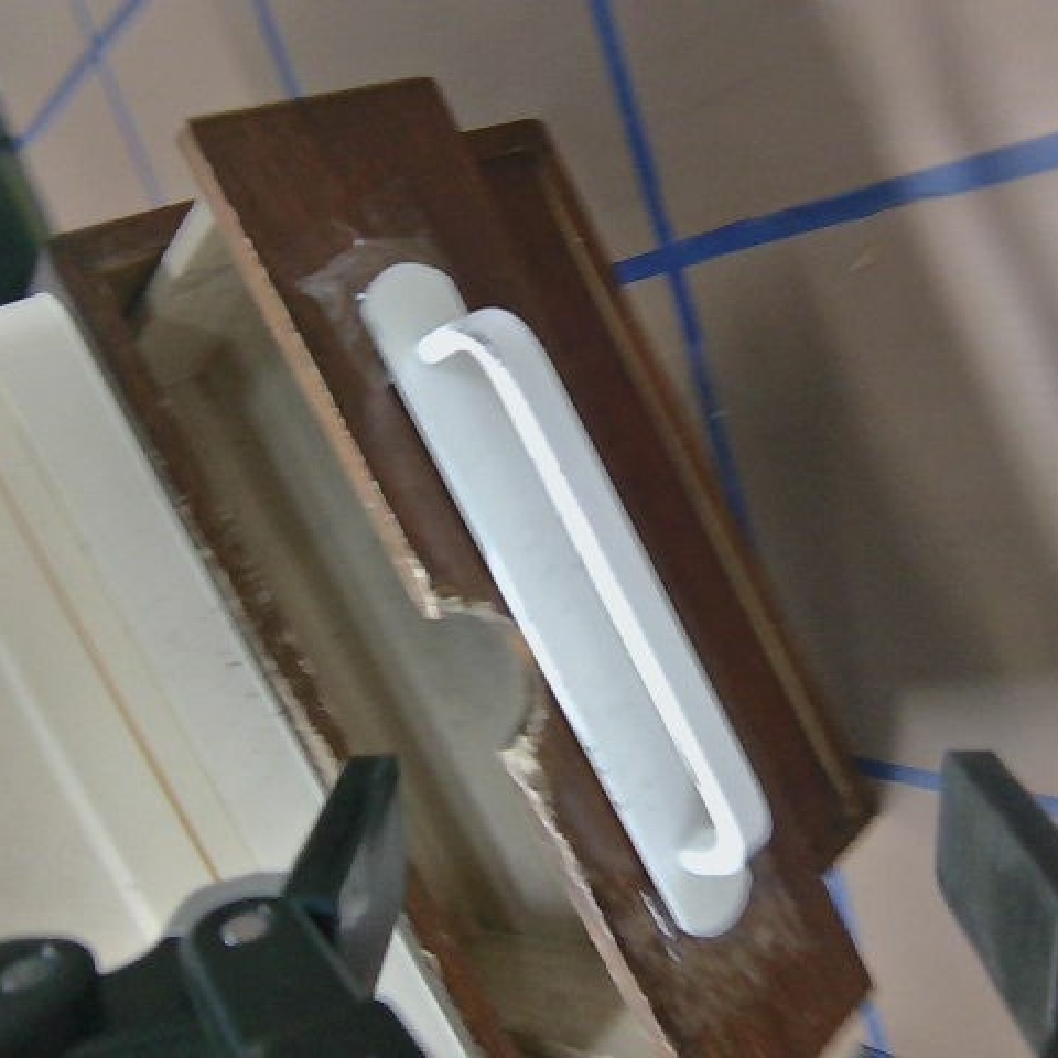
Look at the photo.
Q1. How wide is the white handle seen at 492,408 where the fingers would close on it in centimetres? No need to be exact.
A1. 4 cm

Q2. Tell me the actual length of the white handle seen at 492,408. Report lengths in centimetres. No need to be exact.
A2. 21 cm

Q3. What depth would a depth sensor at the camera report for the white handle seen at 492,408 in centimetres? No need to be exact.
A3. 27 cm

